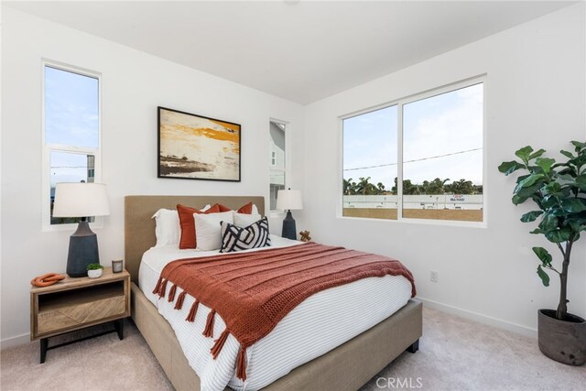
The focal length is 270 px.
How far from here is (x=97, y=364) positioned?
1896mm

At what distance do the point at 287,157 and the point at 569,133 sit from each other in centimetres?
317

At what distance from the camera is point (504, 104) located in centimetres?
249

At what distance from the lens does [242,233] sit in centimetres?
247

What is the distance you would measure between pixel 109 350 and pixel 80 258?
0.75 m

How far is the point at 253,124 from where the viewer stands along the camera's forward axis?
12.5ft

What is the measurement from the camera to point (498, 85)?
2518 mm

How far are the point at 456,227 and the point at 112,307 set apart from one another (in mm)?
3236

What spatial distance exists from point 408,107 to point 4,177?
3.99m

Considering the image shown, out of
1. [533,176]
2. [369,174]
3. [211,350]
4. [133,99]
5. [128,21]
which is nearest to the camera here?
[211,350]

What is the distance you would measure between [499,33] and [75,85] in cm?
402

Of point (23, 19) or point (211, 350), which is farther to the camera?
point (23, 19)

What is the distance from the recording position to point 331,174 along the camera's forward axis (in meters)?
4.04

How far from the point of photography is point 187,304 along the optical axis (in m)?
1.57

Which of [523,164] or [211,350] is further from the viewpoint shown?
[523,164]

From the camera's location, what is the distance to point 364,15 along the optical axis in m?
2.28

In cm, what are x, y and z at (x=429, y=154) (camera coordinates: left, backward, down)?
(-158, -312, -48)

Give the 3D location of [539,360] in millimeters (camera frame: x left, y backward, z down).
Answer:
(-1799, -1964, 1202)

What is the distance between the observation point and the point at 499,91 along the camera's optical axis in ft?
8.24

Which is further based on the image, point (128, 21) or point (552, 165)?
point (128, 21)

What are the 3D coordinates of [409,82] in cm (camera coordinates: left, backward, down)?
(-136, -315, -132)

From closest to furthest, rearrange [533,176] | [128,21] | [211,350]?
[211,350]
[533,176]
[128,21]

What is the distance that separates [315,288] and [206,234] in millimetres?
1386
